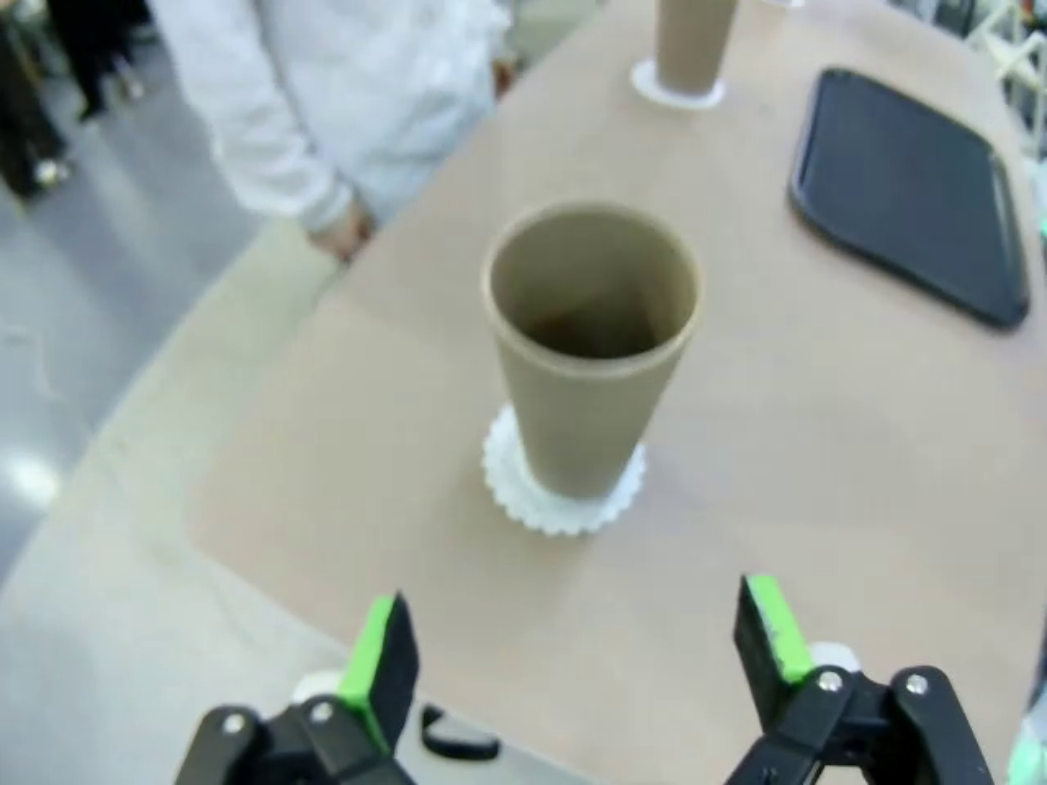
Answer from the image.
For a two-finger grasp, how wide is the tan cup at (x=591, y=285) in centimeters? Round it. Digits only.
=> 8
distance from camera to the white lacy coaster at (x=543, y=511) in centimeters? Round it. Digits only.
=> 35
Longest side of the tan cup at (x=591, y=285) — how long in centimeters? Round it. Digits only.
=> 12
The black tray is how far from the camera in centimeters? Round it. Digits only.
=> 49
